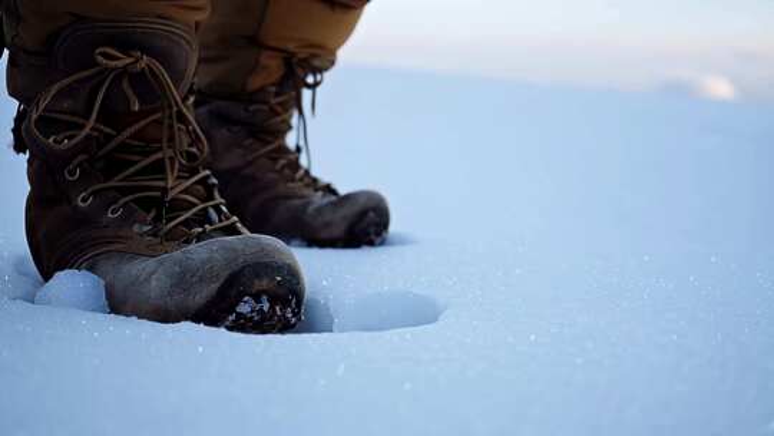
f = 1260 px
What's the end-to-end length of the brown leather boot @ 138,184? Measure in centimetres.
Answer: Approx. 30.1 centimetres
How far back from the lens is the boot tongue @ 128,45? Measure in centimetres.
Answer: Approx. 110.4 centimetres
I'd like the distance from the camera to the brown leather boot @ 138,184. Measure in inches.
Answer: Approx. 44.6 inches
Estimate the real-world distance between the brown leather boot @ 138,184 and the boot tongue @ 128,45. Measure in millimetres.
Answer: Approx. 124 millimetres
